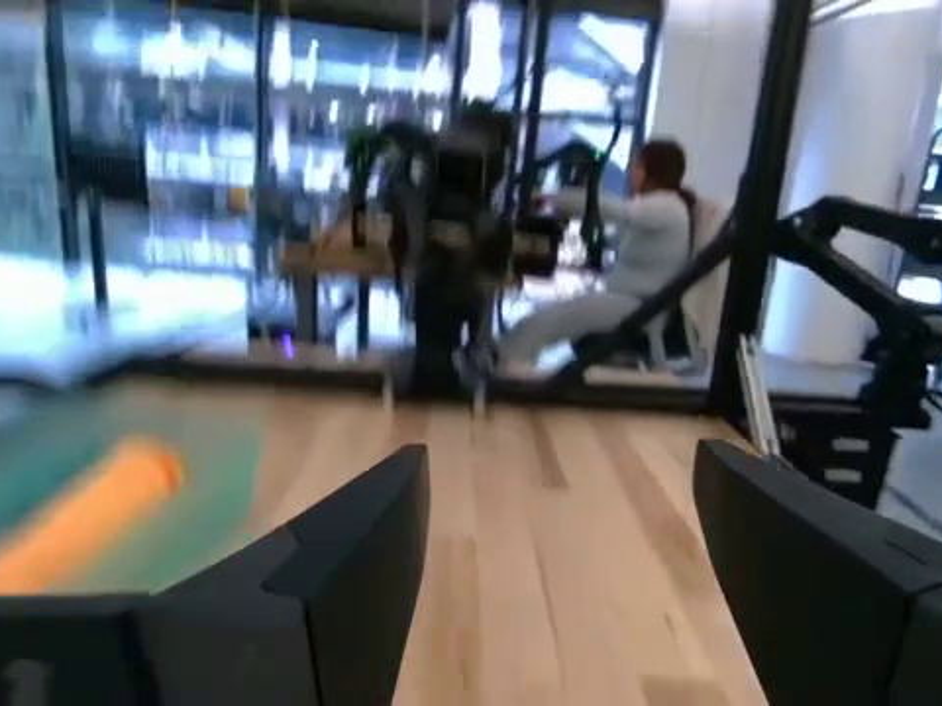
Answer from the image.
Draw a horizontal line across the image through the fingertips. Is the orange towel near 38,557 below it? yes
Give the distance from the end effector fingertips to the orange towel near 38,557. 35.6 centimetres
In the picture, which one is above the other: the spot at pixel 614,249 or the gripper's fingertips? the spot at pixel 614,249
